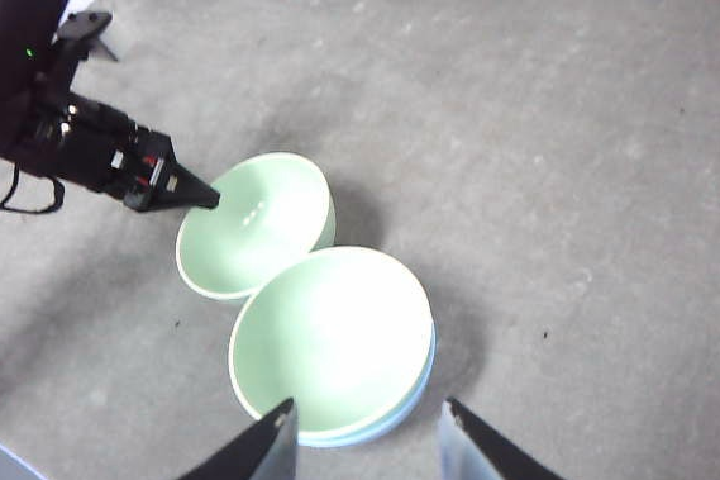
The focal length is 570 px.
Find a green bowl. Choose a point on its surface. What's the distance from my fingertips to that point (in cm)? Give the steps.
Where the fingertips would meet: at (370, 412), depth ≈ 13.4 cm
Green bowl: at (275, 214), depth ≈ 50.0 cm
Ahead = object depth - fingertip depth = 50.0 - 13.4 = 36.6 cm
Right of the fingertips ≈ -8.4 cm
Down from the fingertips ≈ -10.3 cm
Straight-line distance = sqrt(ahead^2 + right^2 + down^2) = sqrt(36.6^2 + (-8.4)^2 + (-10.3)^2) = 38.9 cm
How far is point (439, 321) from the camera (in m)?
0.429
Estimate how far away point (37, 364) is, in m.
0.499
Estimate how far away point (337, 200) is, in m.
0.515
